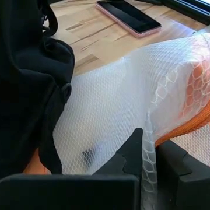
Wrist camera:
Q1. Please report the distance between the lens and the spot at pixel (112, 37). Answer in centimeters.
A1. 36.6 cm

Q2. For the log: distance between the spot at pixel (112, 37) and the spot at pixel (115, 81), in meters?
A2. 0.165 m

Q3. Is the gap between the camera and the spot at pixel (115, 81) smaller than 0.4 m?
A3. yes

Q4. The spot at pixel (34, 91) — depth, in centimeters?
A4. 18.4 cm

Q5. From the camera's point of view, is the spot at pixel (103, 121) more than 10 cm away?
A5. yes

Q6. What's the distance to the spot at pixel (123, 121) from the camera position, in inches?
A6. 8.1 in

